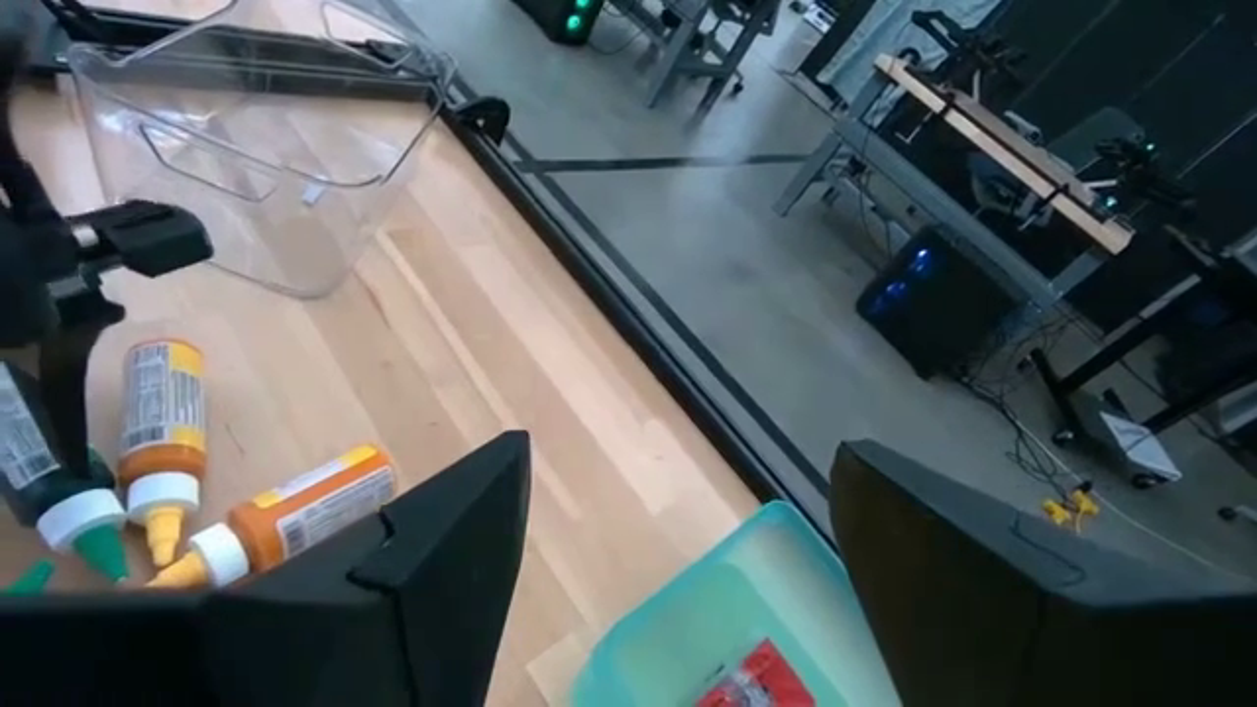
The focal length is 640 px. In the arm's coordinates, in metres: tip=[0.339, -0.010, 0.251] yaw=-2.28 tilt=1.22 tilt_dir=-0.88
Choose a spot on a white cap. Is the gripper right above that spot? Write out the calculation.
White cap: pixel (89, 511)
Spot straight below the gripper: below the image
Error right in the image ≈ -0.156 m
Error up in the image ≈ 0.085 m
Image right, in the arm's axes = (cos(yaw), sin(yaw)) = (cos(-2.28), sin(-2.28)) = (-0.651, -0.759)
Image up, in the arm's axes = (-sin(yaw), cos(yaw)) = (0.759, -0.651)
Move = error right * image right + error up * image up = -0.156 * (-0.651, -0.759) + 0.085 * (0.759, -0.651) = (0.166, 0.063) m
Target = tip + move = (0.339, -0.010) + (0.166, 0.063) = (0.505, 0.053) m
Distance to move = sqrt(0.166^2 + 0.063^2) = 0.178 m
Lined up (within 0.02 m)? 0.178 >= 0.02, so no
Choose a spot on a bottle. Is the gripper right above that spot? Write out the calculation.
Bottle: pixel (163, 431)
Spot straight below the gripper: below the image
Error right in the image ≈ -0.149 m
Error up in the image ≈ 0.129 m
Image right, in the arm's axes = (cos(yaw), sin(yaw)) = (cos(-2.28), sin(-2.28)) = (-0.651, -0.759)
Image up, in the arm's axes = (-sin(yaw), cos(yaw)) = (0.759, -0.651)
Move = error right * image right + error up * image up = -0.149 * (-0.651, -0.759) + 0.129 * (0.759, -0.651) = (0.195, 0.029) m
Target = tip + move = (0.339, -0.010) + (0.195, 0.029) = (0.534, 0.019) m
Distance to move = sqrt(0.195^2 + 0.029^2) = 0.197 m
Lined up (within 0.02 m)? 0.197 >= 0.02, so no
